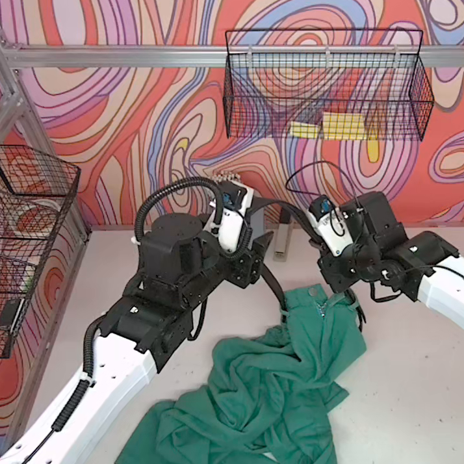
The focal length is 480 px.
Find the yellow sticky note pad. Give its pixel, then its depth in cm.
(333, 131), 85.4 cm
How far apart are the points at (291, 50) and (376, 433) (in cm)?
74.0
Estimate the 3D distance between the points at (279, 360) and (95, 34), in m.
0.707
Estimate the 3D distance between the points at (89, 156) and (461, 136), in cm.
85.5
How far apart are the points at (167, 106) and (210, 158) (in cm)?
15.4
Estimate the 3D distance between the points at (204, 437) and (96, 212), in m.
0.691
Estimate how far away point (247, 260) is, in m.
0.638
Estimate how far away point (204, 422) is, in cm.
82.5
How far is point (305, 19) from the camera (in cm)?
89.5
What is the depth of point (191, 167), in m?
1.139
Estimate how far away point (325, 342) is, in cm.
87.9
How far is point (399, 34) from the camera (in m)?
0.915
